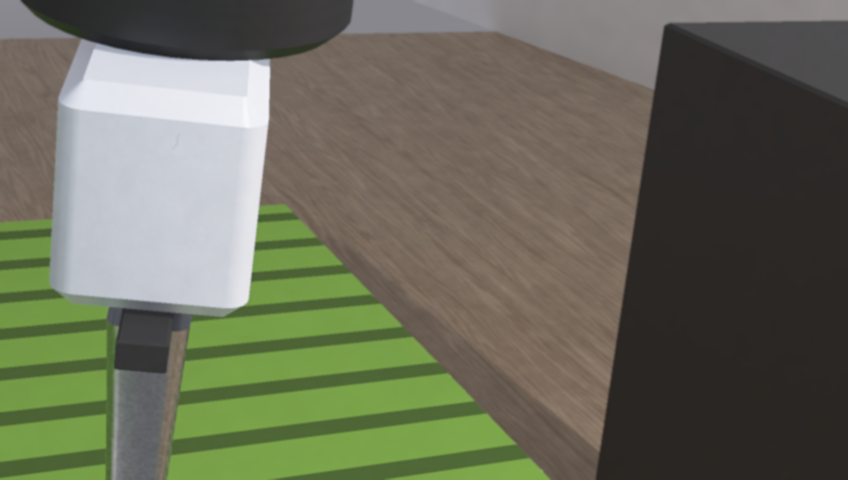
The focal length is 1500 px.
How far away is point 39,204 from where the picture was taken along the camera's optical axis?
3.183 meters

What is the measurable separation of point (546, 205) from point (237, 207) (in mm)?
3233

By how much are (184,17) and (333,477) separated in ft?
1.889

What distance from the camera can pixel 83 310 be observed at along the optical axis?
38.48 inches

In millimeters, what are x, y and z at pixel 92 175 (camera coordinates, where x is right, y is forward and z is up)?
(-55, 251, 11)

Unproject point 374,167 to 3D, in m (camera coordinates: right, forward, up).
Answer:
(-0.119, 3.615, 0.174)

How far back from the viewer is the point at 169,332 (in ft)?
0.856

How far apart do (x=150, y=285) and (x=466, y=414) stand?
642mm

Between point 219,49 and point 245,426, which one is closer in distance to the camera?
point 219,49

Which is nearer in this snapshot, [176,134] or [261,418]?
[176,134]

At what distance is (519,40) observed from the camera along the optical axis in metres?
4.985

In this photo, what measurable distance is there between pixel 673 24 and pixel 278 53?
140.4cm

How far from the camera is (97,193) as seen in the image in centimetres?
25.2

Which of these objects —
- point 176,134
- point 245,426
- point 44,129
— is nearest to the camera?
point 176,134

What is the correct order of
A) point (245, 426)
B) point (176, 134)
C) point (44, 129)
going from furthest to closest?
1. point (44, 129)
2. point (245, 426)
3. point (176, 134)

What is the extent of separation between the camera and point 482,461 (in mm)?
840

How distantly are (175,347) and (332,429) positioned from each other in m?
0.591

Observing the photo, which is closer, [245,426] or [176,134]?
[176,134]

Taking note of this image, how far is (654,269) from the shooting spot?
1.688 metres

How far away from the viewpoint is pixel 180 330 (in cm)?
27.4

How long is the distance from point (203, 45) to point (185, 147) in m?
0.021

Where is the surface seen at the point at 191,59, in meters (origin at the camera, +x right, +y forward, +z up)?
(-0.041, 0.264, 0.032)

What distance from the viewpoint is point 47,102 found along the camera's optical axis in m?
3.863
